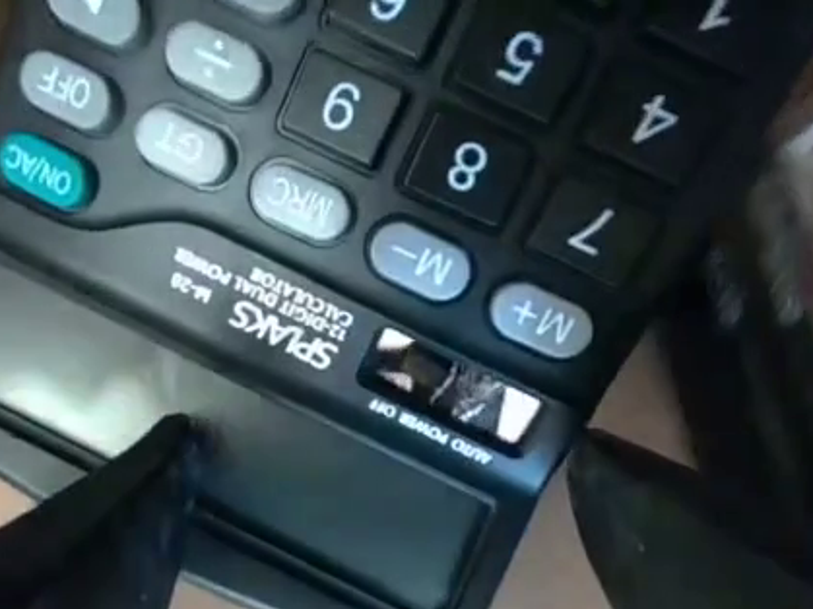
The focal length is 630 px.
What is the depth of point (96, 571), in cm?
6.5
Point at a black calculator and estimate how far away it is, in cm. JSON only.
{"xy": [297, 214], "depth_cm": 9.8}
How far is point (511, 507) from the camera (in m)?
0.105
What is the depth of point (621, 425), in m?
0.136
